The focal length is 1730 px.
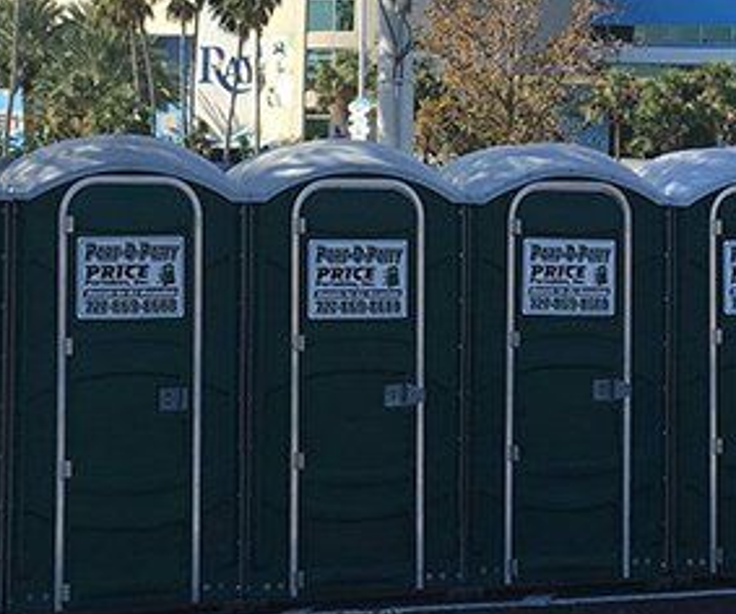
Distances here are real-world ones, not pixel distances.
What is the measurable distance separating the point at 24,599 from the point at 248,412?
139 cm

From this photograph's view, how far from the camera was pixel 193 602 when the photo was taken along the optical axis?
27.8ft

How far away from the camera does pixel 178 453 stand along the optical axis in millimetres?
8424

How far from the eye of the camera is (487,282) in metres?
8.93

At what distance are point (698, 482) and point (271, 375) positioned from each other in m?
2.45

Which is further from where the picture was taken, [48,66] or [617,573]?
[48,66]

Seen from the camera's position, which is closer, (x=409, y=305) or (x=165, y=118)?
(x=409, y=305)

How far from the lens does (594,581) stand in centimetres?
919

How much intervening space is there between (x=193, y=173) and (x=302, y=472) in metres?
1.59

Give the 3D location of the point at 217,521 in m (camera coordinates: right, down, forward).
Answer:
(-0.74, 1.05, 8.51)

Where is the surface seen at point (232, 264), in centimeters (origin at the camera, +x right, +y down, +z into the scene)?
(-67, -21, 849)

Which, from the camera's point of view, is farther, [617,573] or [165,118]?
[165,118]

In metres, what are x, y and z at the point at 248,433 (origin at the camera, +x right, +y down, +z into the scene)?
(-0.59, 0.62, 8.55)

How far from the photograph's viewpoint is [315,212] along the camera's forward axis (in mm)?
8609

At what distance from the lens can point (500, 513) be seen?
903 centimetres

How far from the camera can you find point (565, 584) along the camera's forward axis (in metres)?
9.15

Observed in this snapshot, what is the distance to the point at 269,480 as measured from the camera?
8616 mm

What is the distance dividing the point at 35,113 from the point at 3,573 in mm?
59531

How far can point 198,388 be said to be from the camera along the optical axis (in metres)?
8.44

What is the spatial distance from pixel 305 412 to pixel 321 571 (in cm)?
79

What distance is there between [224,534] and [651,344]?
249 centimetres
